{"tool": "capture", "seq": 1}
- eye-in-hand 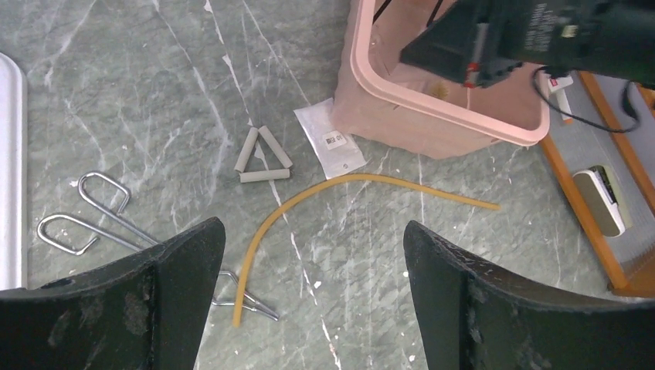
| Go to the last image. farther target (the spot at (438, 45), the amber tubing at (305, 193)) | The amber tubing at (305, 193). |
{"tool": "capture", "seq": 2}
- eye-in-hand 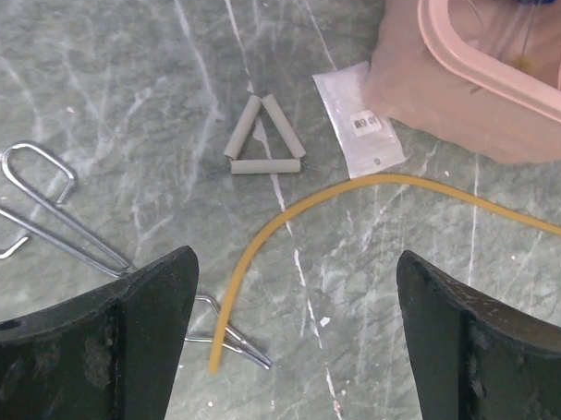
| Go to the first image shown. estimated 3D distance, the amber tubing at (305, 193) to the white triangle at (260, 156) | 0.066 metres. |
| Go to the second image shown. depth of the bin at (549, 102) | 0.219 metres. |
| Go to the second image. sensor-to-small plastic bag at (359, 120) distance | 0.343 metres. |
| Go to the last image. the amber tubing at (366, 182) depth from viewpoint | 0.341 metres. |
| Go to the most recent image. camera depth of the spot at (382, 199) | 0.346 metres. |
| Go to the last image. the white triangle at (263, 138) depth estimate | 0.327 metres. |
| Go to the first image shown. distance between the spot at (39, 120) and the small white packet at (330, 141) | 0.300 metres. |
